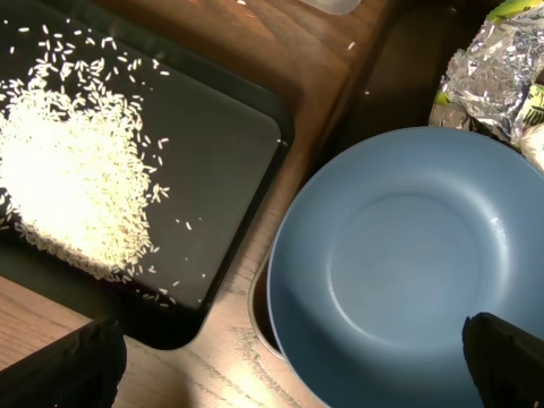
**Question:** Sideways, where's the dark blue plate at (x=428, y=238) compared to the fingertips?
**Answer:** right: 10.3 centimetres

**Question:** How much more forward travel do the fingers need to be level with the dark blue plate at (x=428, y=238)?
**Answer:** approx. 16.7 centimetres

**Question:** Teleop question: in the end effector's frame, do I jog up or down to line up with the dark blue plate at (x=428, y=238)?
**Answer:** down

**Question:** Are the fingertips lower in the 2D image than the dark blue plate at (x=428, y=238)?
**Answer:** yes

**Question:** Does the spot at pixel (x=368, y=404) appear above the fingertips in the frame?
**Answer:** no

